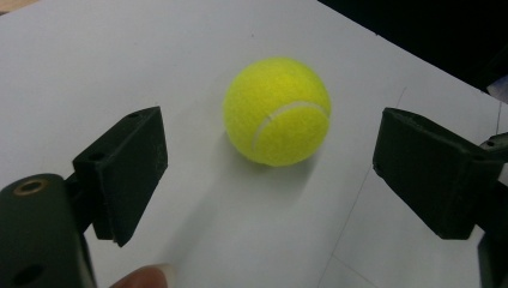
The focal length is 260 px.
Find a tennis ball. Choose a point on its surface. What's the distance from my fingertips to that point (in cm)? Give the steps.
Where the fingertips would meet: pixel (265, 132), depth ≈ 10.8 cm
Tennis ball: pixel (276, 105), depth ≈ 13.4 cm
Forward = object depth − fingertip depth = 13.4 − 10.8 = 2.6 cm
Right of the fingertips ≈ 0.7 cm
Down from the fingertips ≈ -1.5 cm
Total distance = √(forward² + right² + down²) = √(2.6² + 0.7² + (-1.5)²) = 3.1 cm
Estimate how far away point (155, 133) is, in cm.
9.0
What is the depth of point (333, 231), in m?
0.168
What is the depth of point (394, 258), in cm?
16.7
